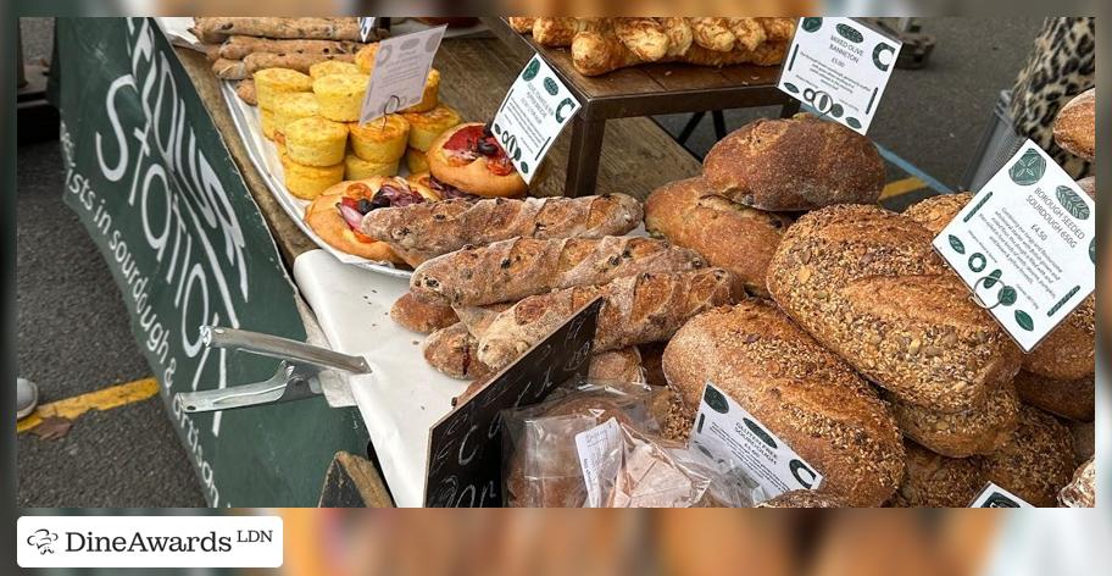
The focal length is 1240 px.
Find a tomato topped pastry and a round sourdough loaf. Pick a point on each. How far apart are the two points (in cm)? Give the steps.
Tomato topped pastry: at (357, 204), depth ~ 136.9 cm
Round sourdough loaf: at (890, 308), depth ~ 98.9 cm
Difference in the image plane ~ 49.7 cm
Depth difference = 136.9 - 98.9 = 38.0 cm
Total distance = sqrt(difference in the image plane**2 + depth difference**2) = sqrt(49.7**2 + 38.0**2) = 62.6 cm
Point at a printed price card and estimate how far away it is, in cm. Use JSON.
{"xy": [1027, 245], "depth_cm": 90.2}
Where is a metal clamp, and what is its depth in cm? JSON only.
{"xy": [283, 380], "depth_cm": 116.2}
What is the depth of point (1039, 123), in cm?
185.9
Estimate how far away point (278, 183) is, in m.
1.482
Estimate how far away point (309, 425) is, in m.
1.317
